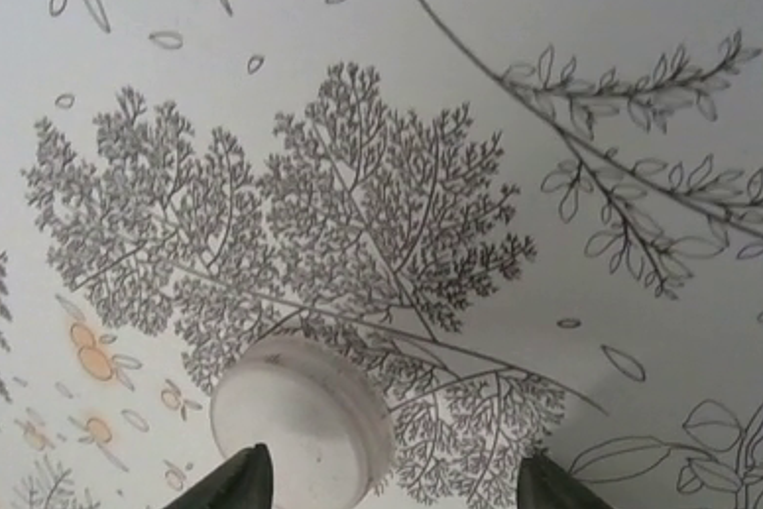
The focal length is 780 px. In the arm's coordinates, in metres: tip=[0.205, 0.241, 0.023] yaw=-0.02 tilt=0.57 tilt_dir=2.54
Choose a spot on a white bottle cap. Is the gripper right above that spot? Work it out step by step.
White bottle cap: pixel (292, 395)
Spot straight below the gripper: (423, 433)
Gap right in the image ≈ -0.025 m
Gap up in the image ≈ 0.006 m
Image right, in the arm's axes = (cos(yaw), sin(yaw)) = (cos(-0.02), sin(-0.02)) = (1.000, -0.020)
Image up, in the arm's axes = (-sin(yaw), cos(yaw)) = (0.020, 1.000)
Move = gap right × image right + gap up × image up = -0.025 × (1.000, -0.020) + 0.006 × (0.020, 1.000) = (-0.025, 0.007) m
New position = tip + move = (0.205, 0.241) + (-0.025, 0.007) = (0.180, 0.248) m
Length of the move = √((-0.025)² + 0.007²) = 0.026 m
Lined up (within 0.02 m)? 0.026 ≥ 0.02, so no
